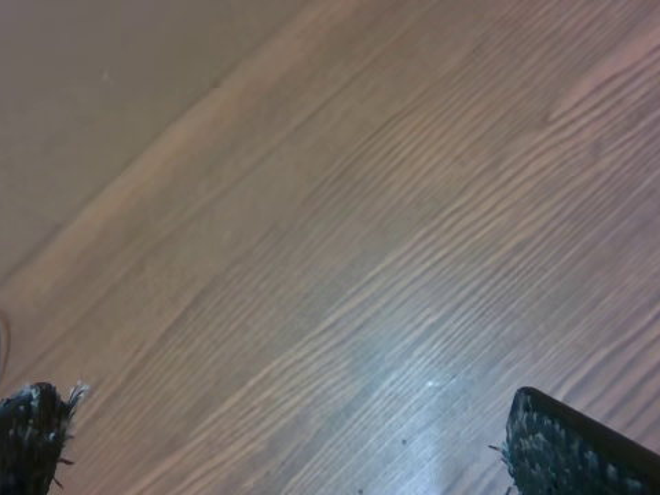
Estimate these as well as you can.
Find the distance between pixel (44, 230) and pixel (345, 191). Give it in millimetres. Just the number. 436
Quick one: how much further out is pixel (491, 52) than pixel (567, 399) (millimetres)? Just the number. 148
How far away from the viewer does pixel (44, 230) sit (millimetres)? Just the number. 591
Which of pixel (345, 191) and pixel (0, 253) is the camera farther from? pixel (0, 253)
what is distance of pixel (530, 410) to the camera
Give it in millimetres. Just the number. 90
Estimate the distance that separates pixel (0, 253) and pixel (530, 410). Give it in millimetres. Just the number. 689
